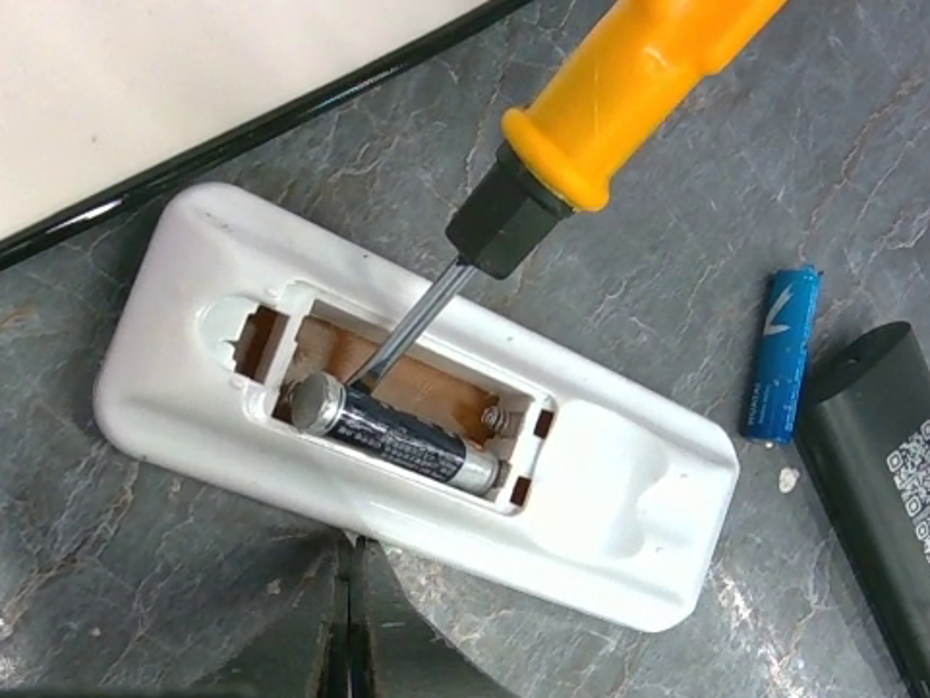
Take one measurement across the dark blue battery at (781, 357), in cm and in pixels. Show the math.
Physical size ≈ 4.2 cm
Edges: (766, 443), (797, 270)
Apparent size = √((797 − 766)² + (443 − 270)²) = 176 px
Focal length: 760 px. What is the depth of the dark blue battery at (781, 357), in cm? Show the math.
Distance from the camera = focal length × physical size ÷ apparent size = 760 × 4.2 ÷ 176 = 18.1 cm
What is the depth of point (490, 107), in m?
0.16
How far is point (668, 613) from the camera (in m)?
0.16
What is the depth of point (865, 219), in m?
0.20
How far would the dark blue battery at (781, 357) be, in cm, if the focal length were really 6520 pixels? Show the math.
Distance from the camera = focal length × physical size ÷ apparent size = 6520 × 4.2 ÷ 176 = 155.6 cm
